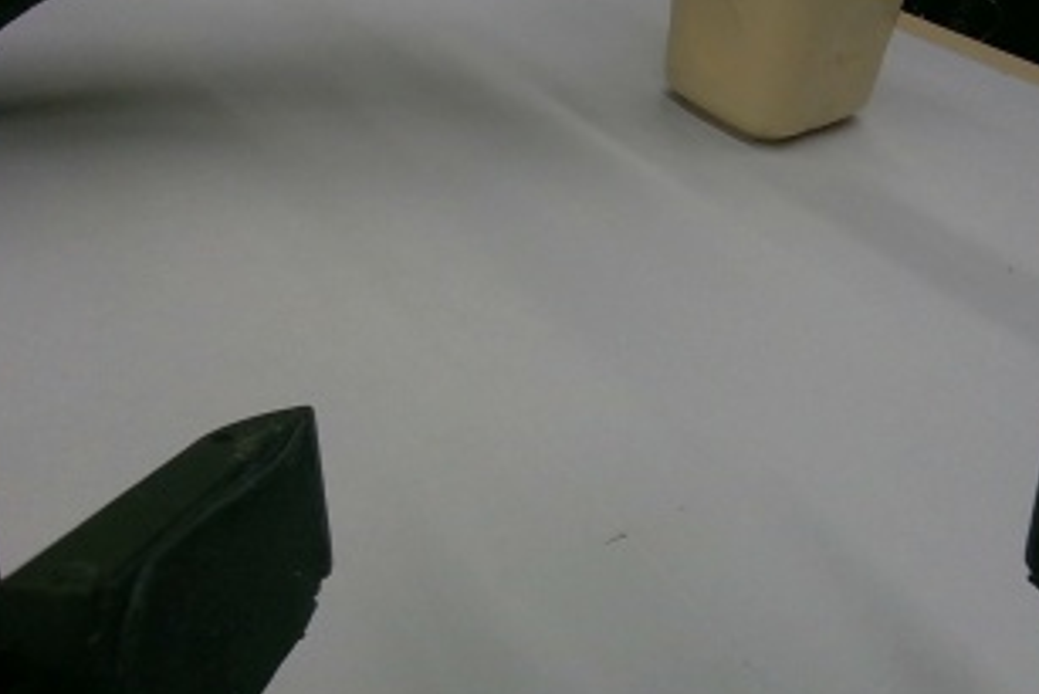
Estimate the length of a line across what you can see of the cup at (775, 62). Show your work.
Real span ≈ 9.6 cm
Edge pixels: (668, 62), (881, 62)
Apparent span = 881 - 668 = 213 px
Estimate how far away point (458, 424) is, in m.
0.20
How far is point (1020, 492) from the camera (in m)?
0.20
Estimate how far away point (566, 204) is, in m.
0.28
